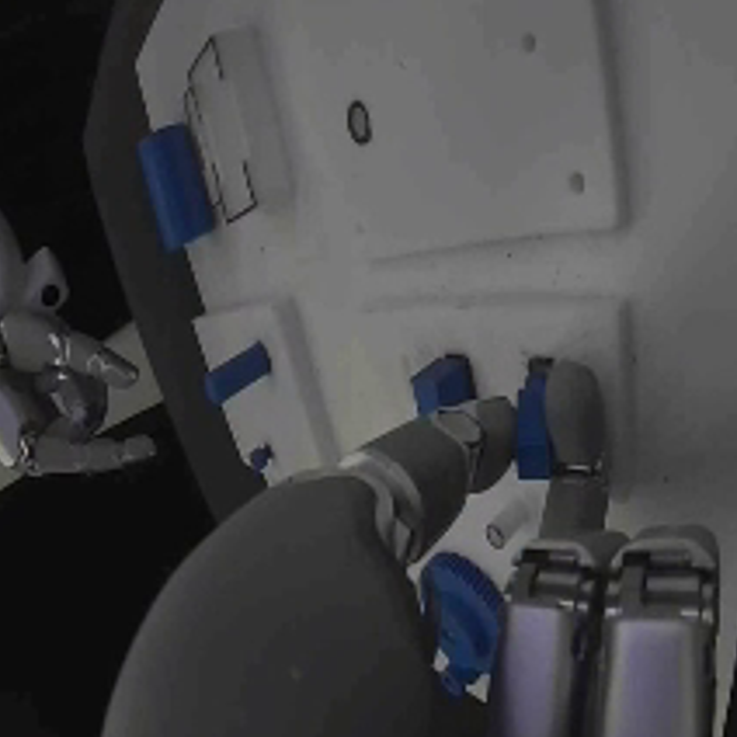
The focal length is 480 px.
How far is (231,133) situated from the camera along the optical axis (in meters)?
0.218

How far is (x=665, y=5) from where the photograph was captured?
0.084 metres

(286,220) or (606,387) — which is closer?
(606,387)

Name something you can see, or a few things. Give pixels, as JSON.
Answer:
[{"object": "peg", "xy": [533, 429]}]

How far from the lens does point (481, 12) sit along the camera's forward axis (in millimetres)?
114

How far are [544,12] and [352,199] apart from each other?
0.310ft

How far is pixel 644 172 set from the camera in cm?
10.1

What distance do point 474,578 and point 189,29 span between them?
11.61 inches

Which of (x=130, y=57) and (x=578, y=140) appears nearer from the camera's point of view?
(x=578, y=140)

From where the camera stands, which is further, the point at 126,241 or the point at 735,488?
the point at 126,241

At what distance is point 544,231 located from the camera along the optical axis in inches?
4.77

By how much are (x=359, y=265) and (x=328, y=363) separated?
2.46 inches

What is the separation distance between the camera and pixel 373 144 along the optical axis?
6.37 inches

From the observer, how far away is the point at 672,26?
0.085 m

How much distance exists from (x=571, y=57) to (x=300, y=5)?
0.375 ft

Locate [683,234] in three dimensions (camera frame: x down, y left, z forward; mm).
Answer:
(-30, -74, 98)

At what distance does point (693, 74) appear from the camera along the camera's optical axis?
0.278 feet

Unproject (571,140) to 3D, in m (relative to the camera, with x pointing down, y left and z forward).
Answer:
(-0.047, -0.047, 0.106)
